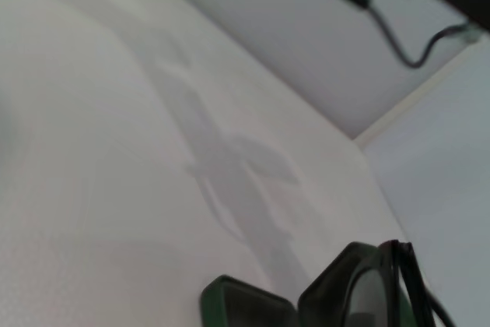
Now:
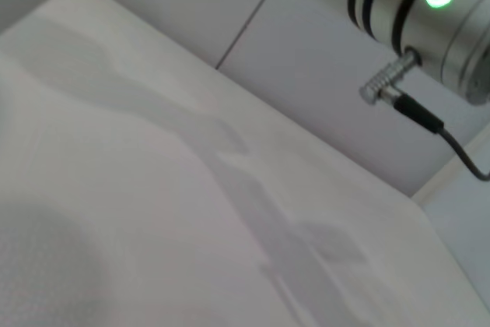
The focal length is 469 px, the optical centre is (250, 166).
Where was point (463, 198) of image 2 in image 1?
[400, 142]
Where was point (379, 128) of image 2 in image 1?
[328, 65]
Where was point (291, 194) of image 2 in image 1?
[229, 112]
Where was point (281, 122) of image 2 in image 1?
[231, 48]
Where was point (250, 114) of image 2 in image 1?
[198, 33]
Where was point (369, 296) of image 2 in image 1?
[294, 211]
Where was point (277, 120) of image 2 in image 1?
[226, 45]
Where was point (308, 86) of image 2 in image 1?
[261, 12]
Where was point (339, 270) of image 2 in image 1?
[268, 185]
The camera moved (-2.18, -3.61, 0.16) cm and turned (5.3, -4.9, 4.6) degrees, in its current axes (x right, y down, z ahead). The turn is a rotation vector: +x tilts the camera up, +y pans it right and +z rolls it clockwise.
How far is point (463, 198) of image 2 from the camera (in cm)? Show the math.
In image 1: (400, 142)
Lens distortion: small
Without the rotation = (400, 142) rotated by (-5.3, 4.9, -4.6) degrees = (445, 171)
Parallax in y = 171 − 198 = -27 px
Pixels from centre = 171 − 166 = 5 px
Depth = (focal length × move down − pixels from centre × move ahead) / parallax = (469 × (-3.61) − 5 × 0.16) / (-27) = (-1693.09 − 0.8) / (-27) = -1693.89 / (-27) = 62.7 cm
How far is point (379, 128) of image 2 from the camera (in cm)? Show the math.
In image 1: (328, 65)
Lens distortion: small
Without the rotation = (328, 65) rotated by (-5.3, 4.9, -4.6) degrees = (362, 101)
Parallax in y = 101 − 128 = -27 px
Pixels from centre = 101 − 166 = -65 px
Depth = (focal length × move down − pixels from centre × move ahead) / parallax = (469 × (-3.61) − (-65) × 0.16) / (-27) = (-1693.09 − (-10.4)) / (-27) = -1682.69 / (-27) = 62.3 cm
